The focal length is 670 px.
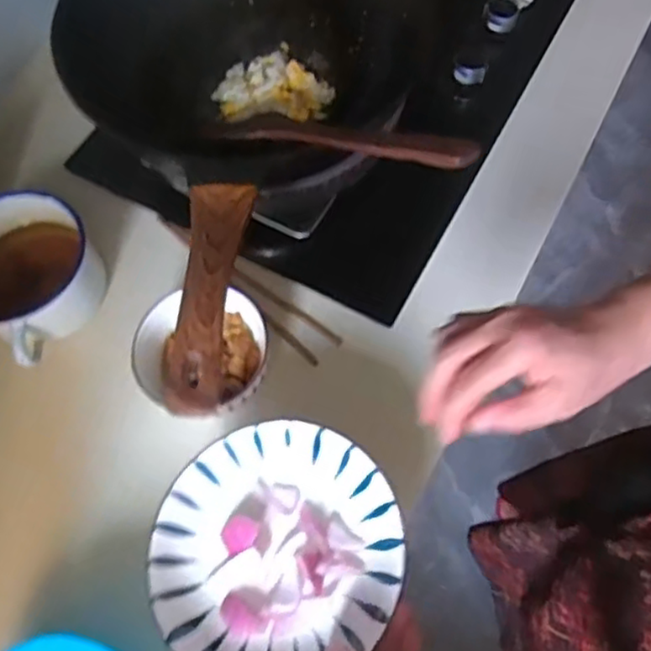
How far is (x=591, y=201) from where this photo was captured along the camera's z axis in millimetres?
1589

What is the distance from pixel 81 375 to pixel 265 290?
212 mm

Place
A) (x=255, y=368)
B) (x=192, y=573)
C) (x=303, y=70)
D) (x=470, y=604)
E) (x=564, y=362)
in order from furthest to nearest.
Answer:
(x=470, y=604) > (x=303, y=70) > (x=255, y=368) > (x=192, y=573) > (x=564, y=362)

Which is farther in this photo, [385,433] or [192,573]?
[385,433]

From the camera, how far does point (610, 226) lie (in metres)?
1.584

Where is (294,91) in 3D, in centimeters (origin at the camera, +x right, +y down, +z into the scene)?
(-3.2, -23.9, 66.4)

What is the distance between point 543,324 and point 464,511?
40.12 inches

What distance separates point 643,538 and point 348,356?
292mm

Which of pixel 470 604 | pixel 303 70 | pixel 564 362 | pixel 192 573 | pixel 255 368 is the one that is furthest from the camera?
pixel 470 604

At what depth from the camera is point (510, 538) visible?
2.712 feet

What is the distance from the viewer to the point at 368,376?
0.639m

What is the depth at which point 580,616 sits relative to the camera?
567 millimetres

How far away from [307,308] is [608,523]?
323 millimetres

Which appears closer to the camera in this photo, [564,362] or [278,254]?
[564,362]

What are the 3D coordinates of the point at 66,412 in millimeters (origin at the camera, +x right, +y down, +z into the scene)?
(-261, 87, 690)

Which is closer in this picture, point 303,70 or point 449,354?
point 449,354

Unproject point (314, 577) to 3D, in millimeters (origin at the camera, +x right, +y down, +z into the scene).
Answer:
(-7, 177, 486)

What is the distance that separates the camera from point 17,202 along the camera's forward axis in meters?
0.631

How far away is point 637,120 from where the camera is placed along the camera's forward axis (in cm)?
179.4

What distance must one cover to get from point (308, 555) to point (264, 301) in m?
0.259

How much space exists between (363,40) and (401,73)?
0.058 meters

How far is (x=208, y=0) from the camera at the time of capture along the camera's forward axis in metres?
0.732

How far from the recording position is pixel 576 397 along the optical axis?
1.363ft
